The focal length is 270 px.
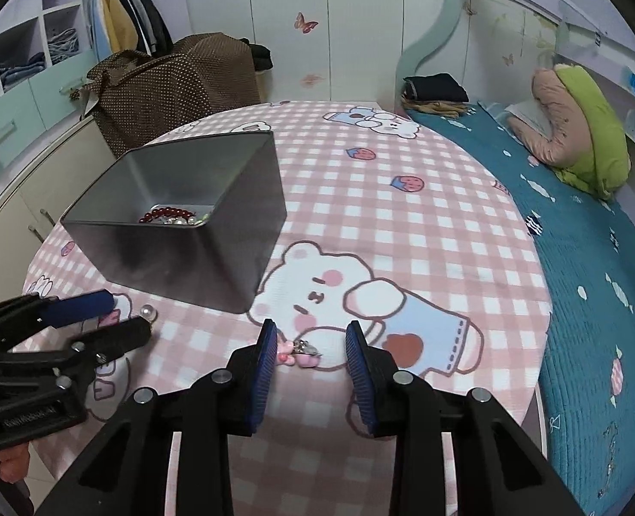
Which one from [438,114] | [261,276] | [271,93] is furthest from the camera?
[271,93]

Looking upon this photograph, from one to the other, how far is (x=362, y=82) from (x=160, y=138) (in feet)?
4.220

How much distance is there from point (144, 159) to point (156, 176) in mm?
20

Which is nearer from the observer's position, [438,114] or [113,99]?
[113,99]

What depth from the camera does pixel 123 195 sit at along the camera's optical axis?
0.184 meters

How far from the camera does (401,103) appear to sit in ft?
3.988

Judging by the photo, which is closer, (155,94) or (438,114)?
(155,94)

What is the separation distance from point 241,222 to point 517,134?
147.9 cm

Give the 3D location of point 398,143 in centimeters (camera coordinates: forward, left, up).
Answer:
(27.8, -9.5, 13.3)

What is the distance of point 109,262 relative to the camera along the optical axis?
0.464 feet

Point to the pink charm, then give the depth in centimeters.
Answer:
(301, 358), 12.9 centimeters

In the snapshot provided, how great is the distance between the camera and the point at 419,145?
0.905ft

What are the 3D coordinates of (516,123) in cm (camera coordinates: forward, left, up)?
(93.6, -102.3, 68.5)

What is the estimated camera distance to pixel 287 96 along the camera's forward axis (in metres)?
1.317

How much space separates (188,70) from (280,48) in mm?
789

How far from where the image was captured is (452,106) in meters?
1.048

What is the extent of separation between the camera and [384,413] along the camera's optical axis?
0.061m

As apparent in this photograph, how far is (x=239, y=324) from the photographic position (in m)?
0.144
